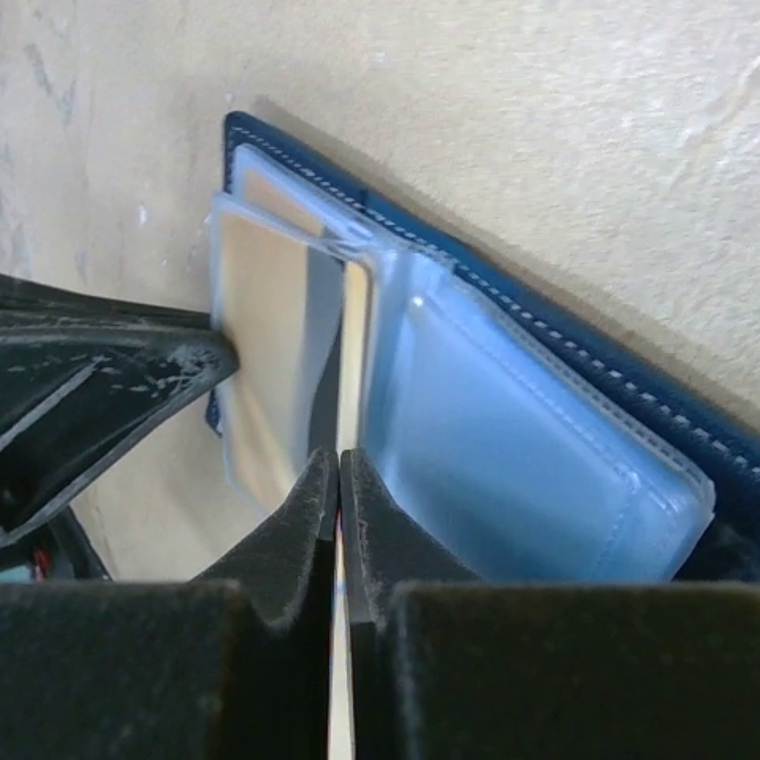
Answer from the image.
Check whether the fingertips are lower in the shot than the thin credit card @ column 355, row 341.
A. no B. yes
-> B
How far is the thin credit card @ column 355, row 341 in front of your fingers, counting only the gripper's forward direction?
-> 1.8cm
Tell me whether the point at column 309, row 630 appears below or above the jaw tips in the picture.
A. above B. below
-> B
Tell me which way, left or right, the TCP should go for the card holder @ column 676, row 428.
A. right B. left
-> A
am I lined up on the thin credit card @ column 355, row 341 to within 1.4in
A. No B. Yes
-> B
